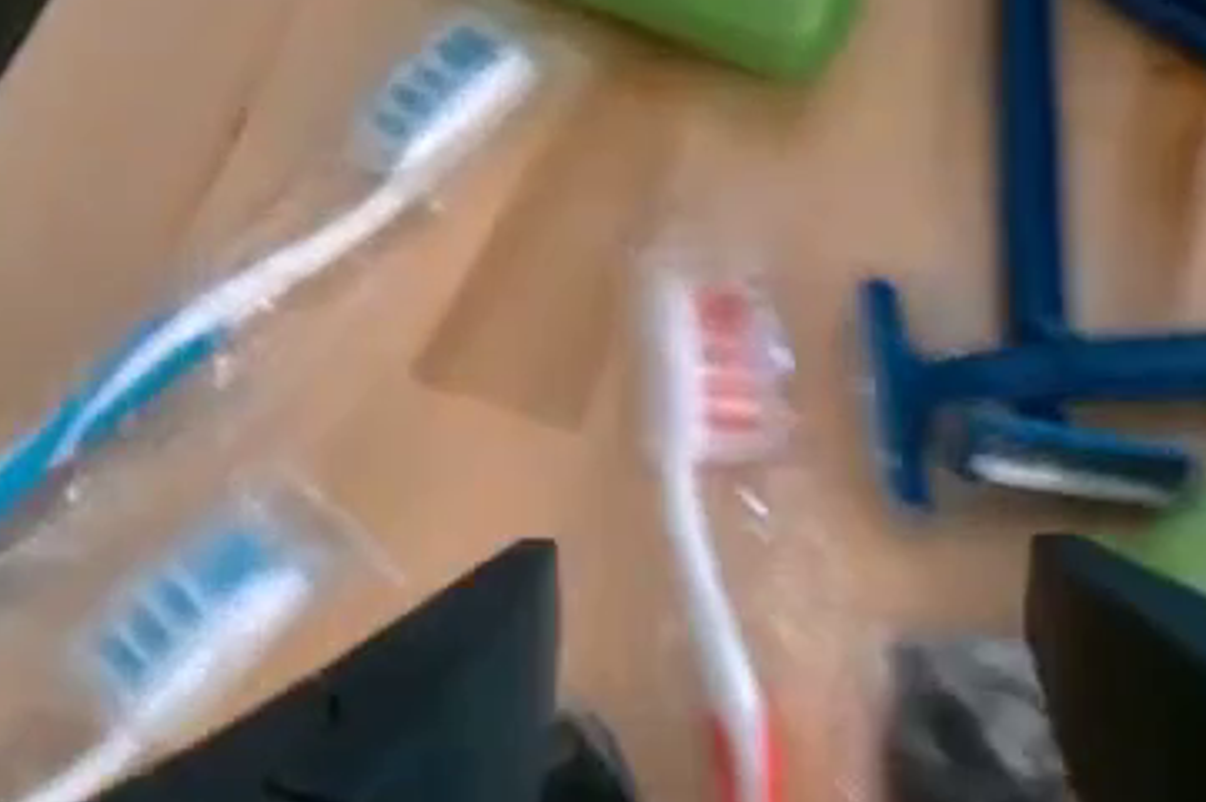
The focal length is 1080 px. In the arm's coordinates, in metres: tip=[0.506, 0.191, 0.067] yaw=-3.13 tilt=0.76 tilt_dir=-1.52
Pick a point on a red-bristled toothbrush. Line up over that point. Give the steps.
Red-bristled toothbrush: pixel (706, 566)
Spot straight below the gripper: (795, 666)
Gap right in the picture ≈ -0.014 m
Gap up in the picture ≈ 0.015 m
Picture right, in the arm's axes = (cos(yaw), sin(yaw)) = (cos(-3.13), sin(-3.13)) = (-1.000, -0.012)
Picture up, in the arm's axes = (-sin(yaw), cos(yaw)) = (0.012, -1.000)
Move = gap right × picture right + gap up × picture up = -0.014 × (-1.000, -0.012) + 0.015 × (0.012, -1.000) = (0.014, -0.015) m
Goal = tip + move = (0.506, 0.191) + (0.014, -0.015) = (0.520, 0.176) m
Distance to move = √(0.014² + (-0.015)²) = 0.021 m
Already lined up (within 0.02 m)? 0.021 ≥ 0.02, so no
